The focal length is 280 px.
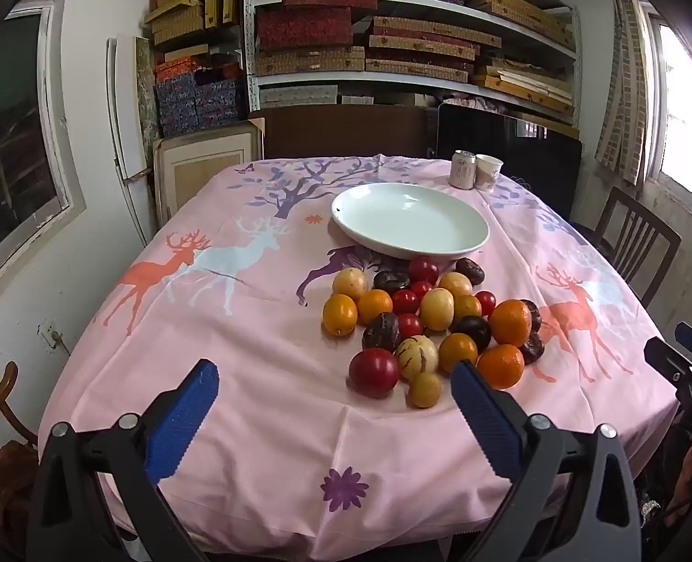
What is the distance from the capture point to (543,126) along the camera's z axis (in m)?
1.10

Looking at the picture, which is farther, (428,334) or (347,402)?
(428,334)

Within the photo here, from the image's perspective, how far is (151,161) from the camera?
1.23 meters

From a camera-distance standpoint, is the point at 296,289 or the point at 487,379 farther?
the point at 296,289

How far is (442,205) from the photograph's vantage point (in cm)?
50.2

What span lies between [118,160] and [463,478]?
165.9 cm

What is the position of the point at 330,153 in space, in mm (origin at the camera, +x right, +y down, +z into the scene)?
(-74, -641, 1320)

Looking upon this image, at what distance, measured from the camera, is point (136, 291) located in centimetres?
30.7

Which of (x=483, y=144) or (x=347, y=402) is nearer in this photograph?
(x=347, y=402)

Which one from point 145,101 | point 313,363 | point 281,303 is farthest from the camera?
point 145,101

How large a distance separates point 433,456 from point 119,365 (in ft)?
1.00

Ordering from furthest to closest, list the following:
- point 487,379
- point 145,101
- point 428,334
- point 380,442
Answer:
point 145,101, point 428,334, point 487,379, point 380,442

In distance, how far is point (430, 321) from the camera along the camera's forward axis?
0.27 meters

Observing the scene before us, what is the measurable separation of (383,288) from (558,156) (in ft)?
5.36

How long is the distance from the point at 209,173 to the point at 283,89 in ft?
1.91

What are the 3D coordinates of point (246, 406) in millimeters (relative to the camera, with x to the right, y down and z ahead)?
(-82, 105, 208)

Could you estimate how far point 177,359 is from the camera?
237 mm

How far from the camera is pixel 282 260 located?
0.38 meters

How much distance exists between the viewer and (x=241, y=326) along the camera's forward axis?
276mm

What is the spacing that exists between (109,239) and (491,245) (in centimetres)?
151.7

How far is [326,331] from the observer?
287 mm

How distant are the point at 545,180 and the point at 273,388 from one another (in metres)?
1.72

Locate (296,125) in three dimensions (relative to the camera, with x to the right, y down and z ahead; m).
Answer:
(-0.240, -0.776, 1.242)
